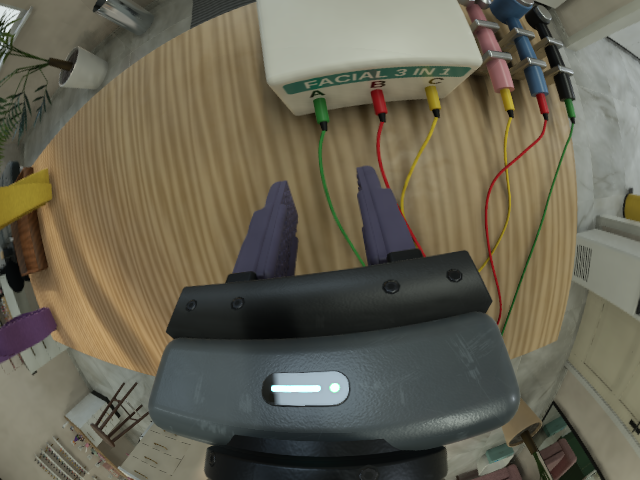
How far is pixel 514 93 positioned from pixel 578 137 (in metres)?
1.58

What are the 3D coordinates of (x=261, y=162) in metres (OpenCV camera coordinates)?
(-0.080, -0.105, 0.317)

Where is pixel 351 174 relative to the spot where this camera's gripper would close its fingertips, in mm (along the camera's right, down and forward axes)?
(37, -55, 157)

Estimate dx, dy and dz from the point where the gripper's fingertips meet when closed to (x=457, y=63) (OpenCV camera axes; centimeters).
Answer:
(12.3, -13.3, 1.0)

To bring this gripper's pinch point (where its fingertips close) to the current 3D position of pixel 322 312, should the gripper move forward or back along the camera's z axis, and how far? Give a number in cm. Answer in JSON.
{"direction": "back", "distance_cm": 9.1}

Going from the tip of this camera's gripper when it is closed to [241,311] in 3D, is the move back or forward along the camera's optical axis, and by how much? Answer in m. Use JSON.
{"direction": "back", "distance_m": 0.086}

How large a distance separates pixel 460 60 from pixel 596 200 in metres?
1.96

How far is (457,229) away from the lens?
12.01 inches

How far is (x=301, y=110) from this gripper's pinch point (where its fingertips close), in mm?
178

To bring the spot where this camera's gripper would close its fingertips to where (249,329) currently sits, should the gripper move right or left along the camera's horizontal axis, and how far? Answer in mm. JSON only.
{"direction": "left", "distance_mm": 22}

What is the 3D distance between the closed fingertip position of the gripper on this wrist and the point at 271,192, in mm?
35

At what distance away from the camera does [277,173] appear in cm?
31.8

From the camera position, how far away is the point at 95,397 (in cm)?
203.0

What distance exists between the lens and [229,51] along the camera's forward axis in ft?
0.93

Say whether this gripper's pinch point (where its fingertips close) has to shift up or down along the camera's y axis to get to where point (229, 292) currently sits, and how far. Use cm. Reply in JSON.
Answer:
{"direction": "down", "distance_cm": 4.5}

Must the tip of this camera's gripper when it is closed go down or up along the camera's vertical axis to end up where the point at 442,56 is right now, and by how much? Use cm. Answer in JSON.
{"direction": "up", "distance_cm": 13.5}

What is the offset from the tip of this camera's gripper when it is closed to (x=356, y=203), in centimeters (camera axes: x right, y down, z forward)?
(4.4, -1.8, 16.4)

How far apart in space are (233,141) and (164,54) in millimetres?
251

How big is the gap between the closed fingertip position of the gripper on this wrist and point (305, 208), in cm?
17.6

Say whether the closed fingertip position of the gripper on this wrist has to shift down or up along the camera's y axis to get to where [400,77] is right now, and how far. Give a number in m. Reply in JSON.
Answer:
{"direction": "up", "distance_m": 0.131}
